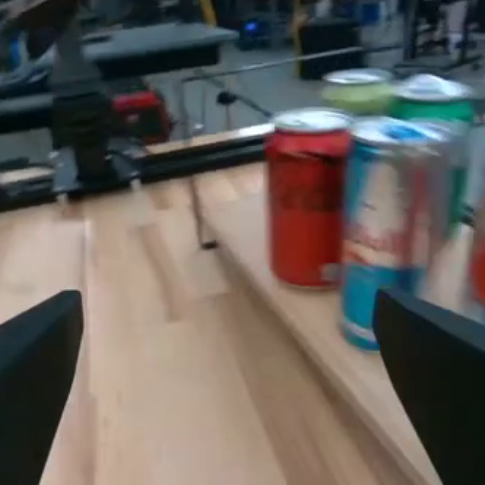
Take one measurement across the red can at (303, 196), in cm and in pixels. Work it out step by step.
Real size ≈ 12.7 cm
Endpoints: (296, 284), (311, 108)
Size in pixels = √((311 - 296)² + (284 - 108)²) = 177 px
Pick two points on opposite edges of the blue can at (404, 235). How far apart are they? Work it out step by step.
Real size ≈ 5.2 cm
Endpoints: (344, 231), (443, 239)
Size in pixels = √((443 - 344)² + (239 - 231)²) = 99 px
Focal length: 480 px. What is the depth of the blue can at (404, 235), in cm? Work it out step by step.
Depth = focal length · real size / size in pixels = 480 · 5.2 / 99 = 25.2 cm
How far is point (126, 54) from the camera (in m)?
1.146
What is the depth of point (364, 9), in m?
4.387
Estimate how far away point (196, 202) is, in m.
0.611
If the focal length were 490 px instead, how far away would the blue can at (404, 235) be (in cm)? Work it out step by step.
Depth = focal length · real size / size in pixels = 490 · 5.2 / 99 = 25.7 cm
